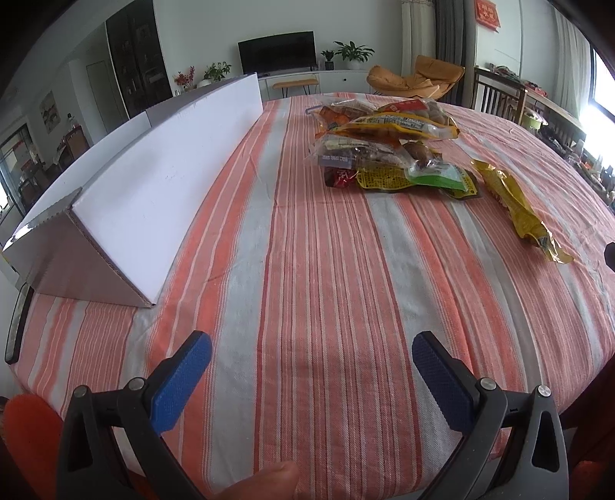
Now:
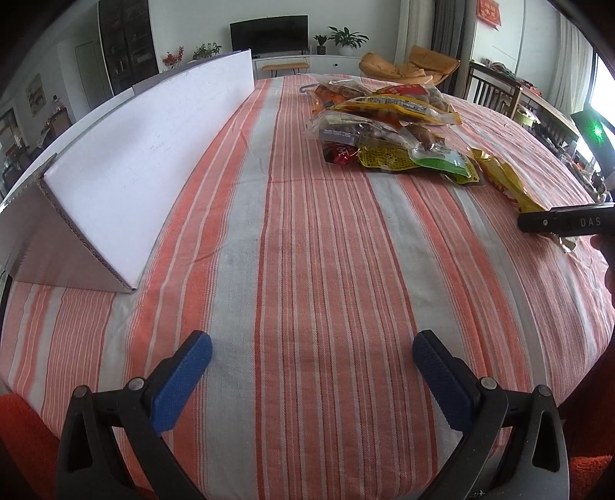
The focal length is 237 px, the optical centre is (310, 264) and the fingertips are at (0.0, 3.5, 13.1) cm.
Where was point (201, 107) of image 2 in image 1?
[211, 136]
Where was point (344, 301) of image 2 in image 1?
[337, 316]
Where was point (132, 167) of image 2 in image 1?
[149, 196]
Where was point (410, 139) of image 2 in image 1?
[406, 158]
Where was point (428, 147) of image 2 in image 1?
[425, 164]
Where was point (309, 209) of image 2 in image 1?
[310, 232]
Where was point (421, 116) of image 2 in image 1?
[418, 133]
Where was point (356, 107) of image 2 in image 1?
[356, 128]
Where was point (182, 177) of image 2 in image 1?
[196, 203]
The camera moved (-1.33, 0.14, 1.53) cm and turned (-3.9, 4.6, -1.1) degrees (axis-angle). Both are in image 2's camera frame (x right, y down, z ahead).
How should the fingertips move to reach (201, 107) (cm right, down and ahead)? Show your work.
Match in image 1: (211, 136)
Lens distortion: too large to triangulate
Depth ≈ 19.1 cm
Right of the camera ≈ -11.6 cm
Down from the camera ≈ -16.7 cm
From the fingertips = (right, down, depth) - fingertips = (-11.6, -16.7, 19.1) - (0.0, 3.5, 13.1) = (-11.6, -20.2, 6.0) cm
Between the fingers? no
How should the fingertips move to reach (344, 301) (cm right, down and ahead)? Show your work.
Match in image 1: (337, 316)
Lens distortion: small
With the camera's turn undone = (337, 316) rotated by (3.9, -4.6, 1.1) degrees = (317, 299)
Disparity in x = 317 - 344 = -27 px
Pixels from centre = 317 - 310 = 7 px
Depth = (focal length × move right - pixels from centre × move ahead) / disparity = (237 × (-1.33) - 7 × 1.53) / (-27) = (-315.21 - 10.71) / (-27) = -325.92 / (-27) = 12.1 cm
Right of the camera = (x - centre x) × depth / focal length = (344 - 310) × 12.1 / 237 = 1.7 cm
Down from the camera = (y - centre y) × depth / focal length = (301 - 264) × 12.1 / 237 = 1.9 cm
From the fingertips = (right, down, depth) - fingertips = (1.7, 1.9, 12.1) - (0.0, 3.5, 13.1) = (1.7, -1.6, -1.0) cm
Between the fingers? maybe
